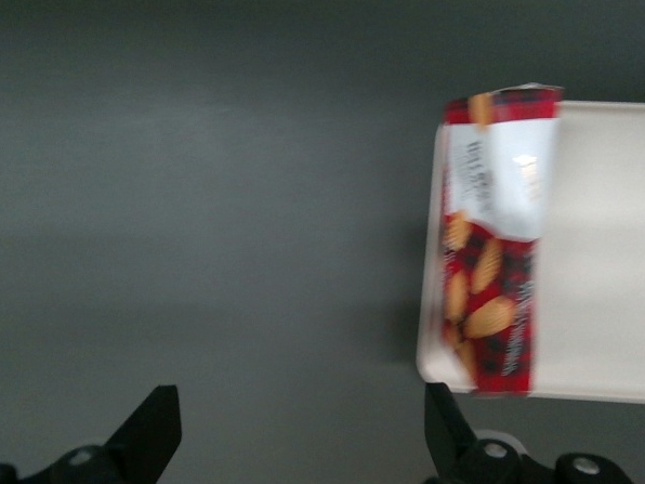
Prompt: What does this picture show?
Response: A red and white snack package with pictures of golden-brown cookies lies at the left side of a white tray on a dark grey surface, with black gripper fingers at the bottom.

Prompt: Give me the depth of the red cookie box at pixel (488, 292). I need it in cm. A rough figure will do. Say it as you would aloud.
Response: Twenty-seven centimetres

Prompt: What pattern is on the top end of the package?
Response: Red and black plaid

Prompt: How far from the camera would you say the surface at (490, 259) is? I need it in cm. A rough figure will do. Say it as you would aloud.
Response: Twenty-six centimetres

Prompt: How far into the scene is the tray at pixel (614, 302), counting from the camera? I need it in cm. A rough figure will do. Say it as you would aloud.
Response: Thirty-eight centimetres

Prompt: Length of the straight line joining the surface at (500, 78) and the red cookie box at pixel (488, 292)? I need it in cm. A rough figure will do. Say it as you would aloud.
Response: Nineteen centimetres

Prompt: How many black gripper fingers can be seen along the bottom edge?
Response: Two

